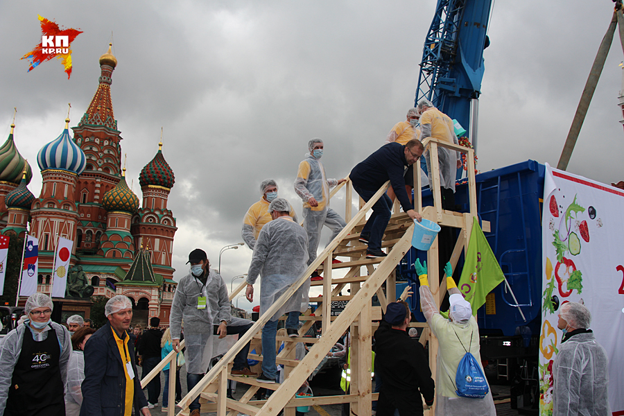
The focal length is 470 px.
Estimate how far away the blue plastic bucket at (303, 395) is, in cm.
635.0
